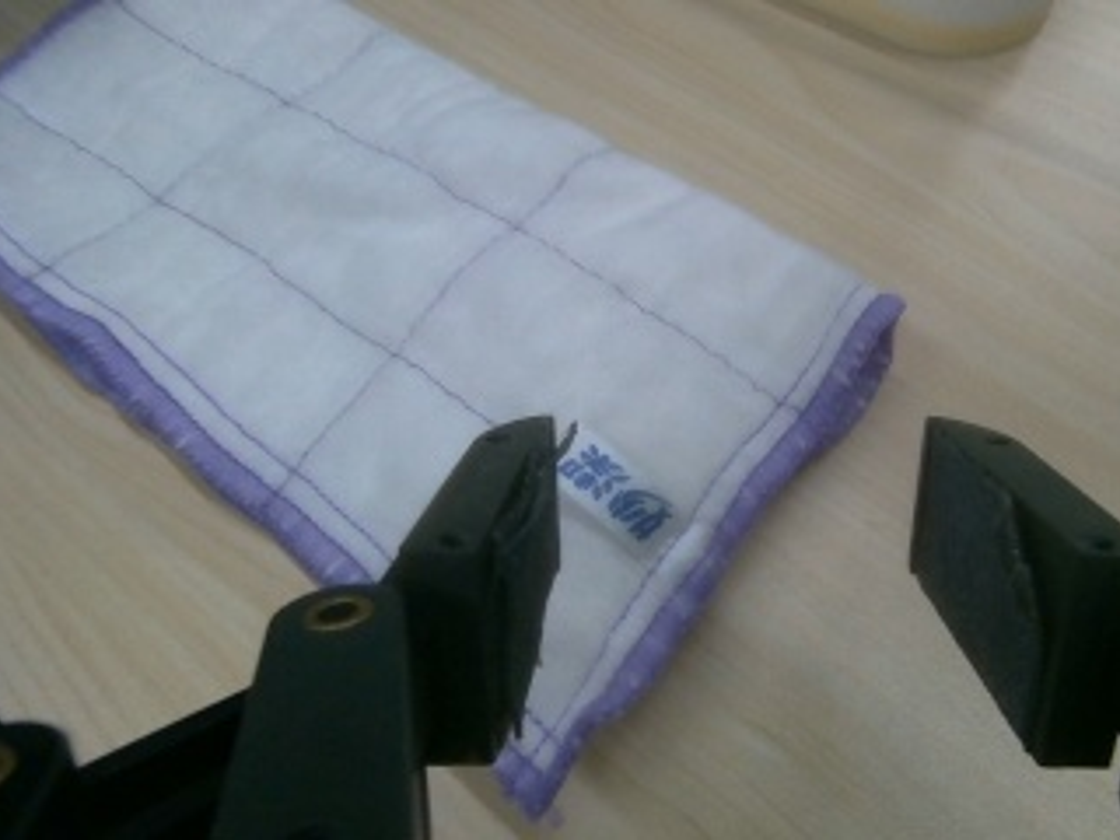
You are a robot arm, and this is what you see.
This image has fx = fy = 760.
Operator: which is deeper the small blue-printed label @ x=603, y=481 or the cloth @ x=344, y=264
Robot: cloth
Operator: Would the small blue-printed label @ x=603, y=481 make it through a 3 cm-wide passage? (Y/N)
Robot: Y.
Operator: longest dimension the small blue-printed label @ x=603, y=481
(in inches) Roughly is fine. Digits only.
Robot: 1
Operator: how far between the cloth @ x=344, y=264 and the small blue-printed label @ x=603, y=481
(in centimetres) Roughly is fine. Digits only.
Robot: 10
